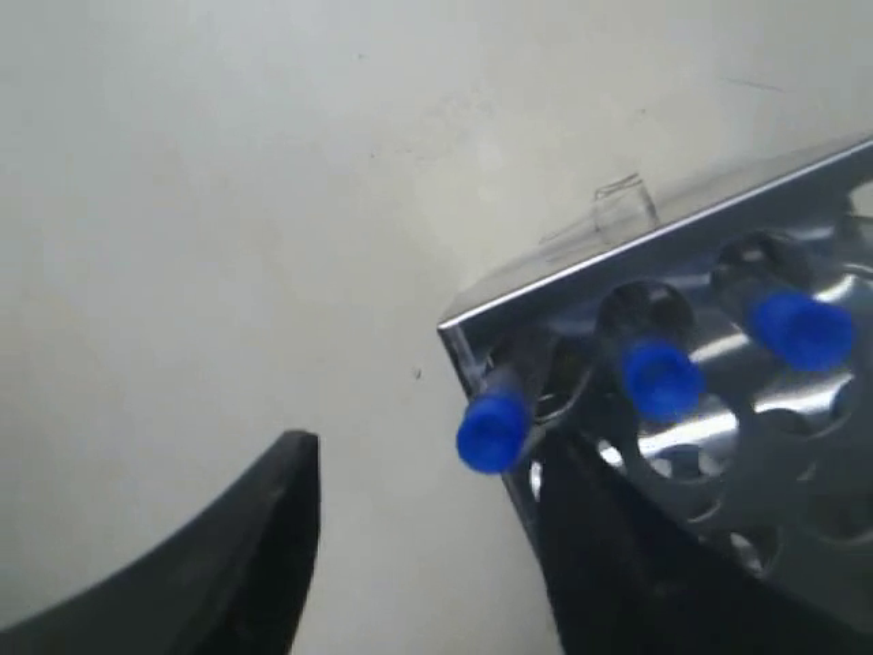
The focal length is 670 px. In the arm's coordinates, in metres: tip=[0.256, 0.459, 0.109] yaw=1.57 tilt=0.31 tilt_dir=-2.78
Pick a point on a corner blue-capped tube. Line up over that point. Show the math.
Corner blue-capped tube: at (491, 430)
Going straight down, the gripper lands at: (465, 370)
Offset right in the image ≈ 0.011 m
Offset up in the image ≈ 0.012 m, after correcting for the viewing angle (in raw pixels, the point is below the landing spot)
Image right, in the arm's axes = (cos(yaw), sin(yaw)) = (cos(1.57), sin(1.57)) = (0.001, 1.000)
Image up, in the arm's axes = (-sin(yaw), cos(yaw)) = (-1.000, 0.001)
Move = offset right × image right + offset up × image up = 0.011 × (0.001, 1.000) + 0.012 × (-1.000, 0.001) = (-0.012, 0.011) m
New position = tip + move = (0.256, 0.459) + (-0.012, 0.011) = (0.244, 0.470) m
Distance to move = √((-0.012)² + 0.011²) = 0.016 m
Lined up to begin with (within 0.02 m)? 0.016 < 0.02, so yes
